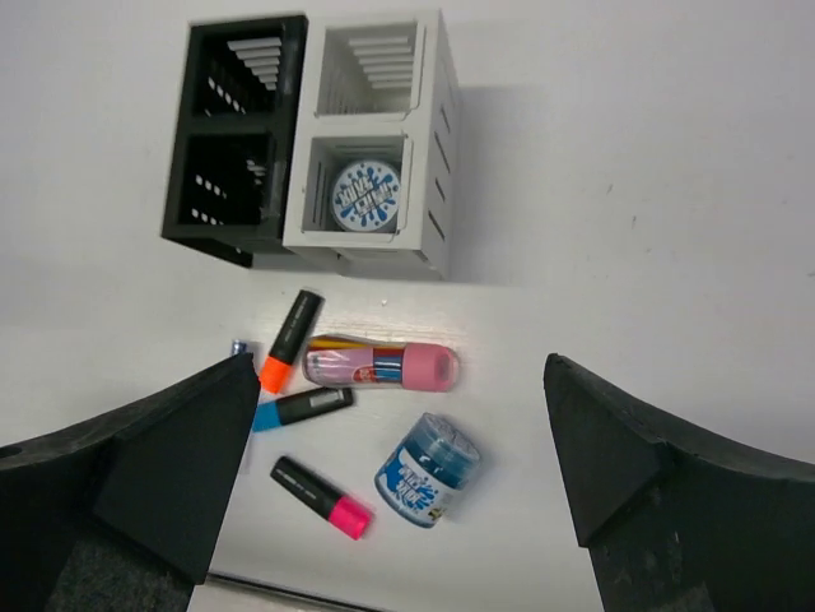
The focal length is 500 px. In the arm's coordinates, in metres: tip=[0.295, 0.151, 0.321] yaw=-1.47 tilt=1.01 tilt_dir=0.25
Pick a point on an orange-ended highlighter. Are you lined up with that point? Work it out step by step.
Orange-ended highlighter: at (289, 341)
Going straight down, the gripper lands at: (493, 365)
Offset right in the image ≈ -0.195 m
Offset up in the image ≈ 0.022 m
Image right, in the arm's axes = (cos(yaw), sin(yaw)) = (cos(-1.47), sin(-1.47)) = (0.101, -0.995)
Image up, in the arm's axes = (-sin(yaw), cos(yaw)) = (0.995, 0.101)
Move = offset right · image right + offset up · image up = -0.195 · (0.101, -0.995) + 0.022 · (0.995, 0.101) = (0.002, 0.196) m
Goal = tip + move = (0.295, 0.151) + (0.002, 0.196) = (0.297, 0.347) m
Length of the move = √(0.002² + 0.196²) = 0.196 m
Lined up (within 0.02 m)? 0.196 ≥ 0.02, so no
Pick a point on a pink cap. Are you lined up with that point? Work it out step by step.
Pink cap: at (428, 364)
Going straight down, the gripper lands at: (493, 365)
Offset right in the image ≈ -0.052 m
Offset up in the image ≈ 0.000 m
Image right, in the arm's axes = (cos(yaw), sin(yaw)) = (cos(-1.47), sin(-1.47)) = (0.101, -0.995)
Image up, in the arm's axes = (-sin(yaw), cos(yaw)) = (0.995, 0.101)
Move = offset right · image right + offset up · image up = -0.052 · (0.101, -0.995) + 0.000 · (0.995, 0.101) = (-0.005, 0.052) m
Goal = tip + move = (0.295, 0.151) + (-0.005, 0.052) = (0.290, 0.203) m
Length of the move = √((-0.005)² + 0.052²) = 0.052 m
Lined up (within 0.02 m)? 0.052 ≥ 0.02, so no
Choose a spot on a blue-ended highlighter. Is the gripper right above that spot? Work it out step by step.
Blue-ended highlighter: at (307, 404)
Going straight down, the gripper lands at: (493, 365)
Offset right in the image ≈ -0.174 m
Offset up in the image ≈ -0.039 m
Image right, in the arm's axes = (cos(yaw), sin(yaw)) = (cos(-1.47), sin(-1.47)) = (0.101, -0.995)
Image up, in the arm's axes = (-sin(yaw), cos(yaw)) = (0.995, 0.101)
Move = offset right · image right + offset up · image up = -0.174 · (0.101, -0.995) + (-0.039) · (0.995, 0.101) = (-0.056, 0.169) m
Goal = tip + move = (0.295, 0.151) + (-0.056, 0.169) = (0.239, 0.320) m
Length of the move = √((-0.056)² + 0.169²) = 0.178 m
Lined up (within 0.02 m)? 0.178 ≥ 0.02, so no
